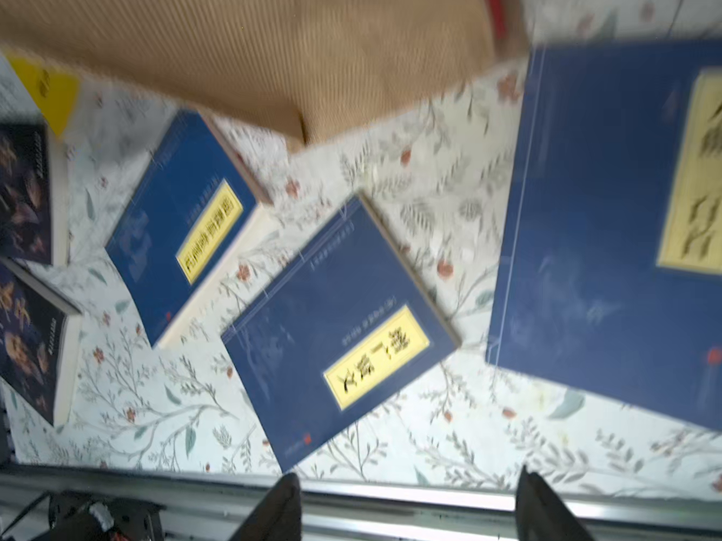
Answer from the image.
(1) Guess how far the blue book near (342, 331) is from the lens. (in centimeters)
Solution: 29.1
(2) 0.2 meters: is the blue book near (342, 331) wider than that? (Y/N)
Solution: N
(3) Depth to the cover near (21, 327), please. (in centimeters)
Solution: 45.1
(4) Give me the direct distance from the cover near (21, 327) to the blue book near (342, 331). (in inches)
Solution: 18.1
